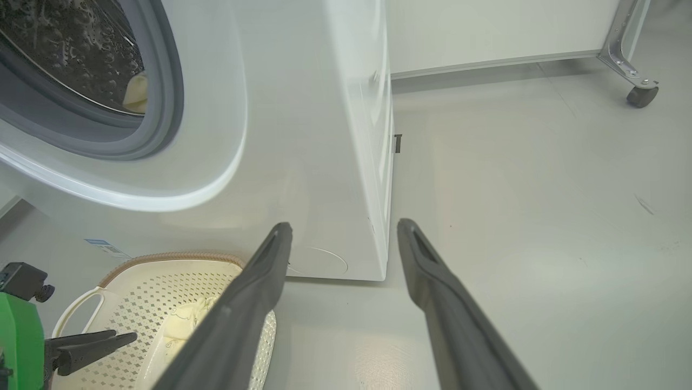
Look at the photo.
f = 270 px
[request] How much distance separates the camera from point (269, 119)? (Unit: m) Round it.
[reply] around 0.23 metres
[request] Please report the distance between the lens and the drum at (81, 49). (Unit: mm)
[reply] around 428 millimetres
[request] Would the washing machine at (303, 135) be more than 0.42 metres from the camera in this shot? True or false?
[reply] false
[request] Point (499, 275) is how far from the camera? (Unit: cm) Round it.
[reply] around 43 centimetres
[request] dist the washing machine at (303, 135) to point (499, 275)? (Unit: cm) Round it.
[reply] around 40 centimetres
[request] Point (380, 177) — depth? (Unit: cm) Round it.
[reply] around 38 centimetres
